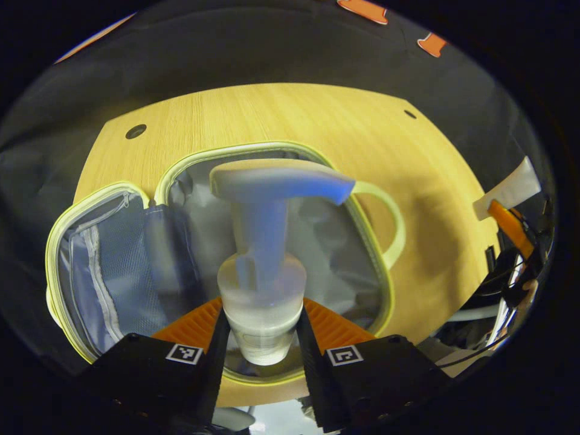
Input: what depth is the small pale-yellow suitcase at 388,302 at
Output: About 19 cm.
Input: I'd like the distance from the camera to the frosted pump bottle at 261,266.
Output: About 9 cm.
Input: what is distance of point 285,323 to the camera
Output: About 10 cm.
